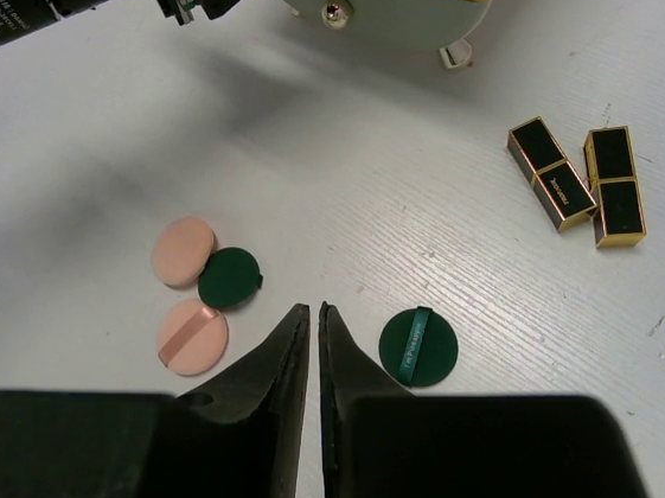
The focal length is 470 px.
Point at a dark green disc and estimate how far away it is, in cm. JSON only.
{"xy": [230, 280], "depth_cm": 36.1}
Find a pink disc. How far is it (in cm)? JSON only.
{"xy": [183, 248], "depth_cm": 37.8}
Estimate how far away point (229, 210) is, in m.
0.388
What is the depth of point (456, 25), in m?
0.294
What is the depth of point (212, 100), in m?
0.427
